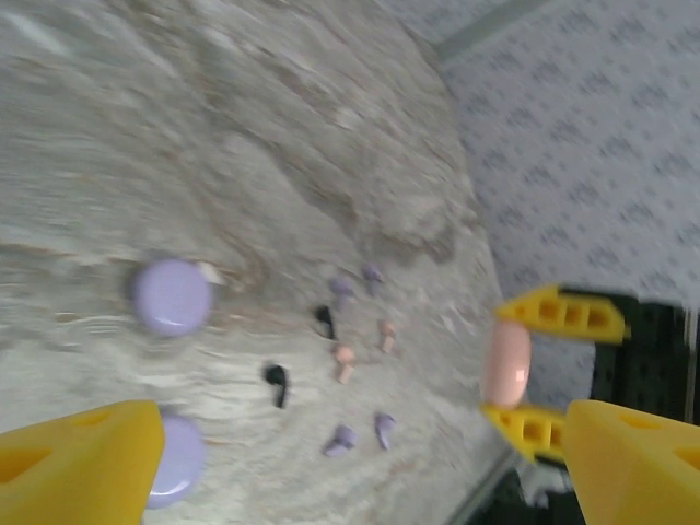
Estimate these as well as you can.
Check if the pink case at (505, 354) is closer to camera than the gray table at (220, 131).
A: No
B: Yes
B
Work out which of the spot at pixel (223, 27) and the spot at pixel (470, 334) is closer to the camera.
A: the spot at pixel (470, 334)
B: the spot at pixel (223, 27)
B
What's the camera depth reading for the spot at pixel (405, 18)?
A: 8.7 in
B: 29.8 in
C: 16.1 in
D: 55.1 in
B
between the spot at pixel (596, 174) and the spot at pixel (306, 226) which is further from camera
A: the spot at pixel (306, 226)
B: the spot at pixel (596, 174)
B
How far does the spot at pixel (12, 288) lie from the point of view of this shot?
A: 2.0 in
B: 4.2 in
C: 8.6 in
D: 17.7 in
C
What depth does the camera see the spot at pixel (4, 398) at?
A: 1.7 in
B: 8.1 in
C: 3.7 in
B
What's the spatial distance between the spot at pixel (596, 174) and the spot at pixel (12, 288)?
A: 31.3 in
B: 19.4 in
A
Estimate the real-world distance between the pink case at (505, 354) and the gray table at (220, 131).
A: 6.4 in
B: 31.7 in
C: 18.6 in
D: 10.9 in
D
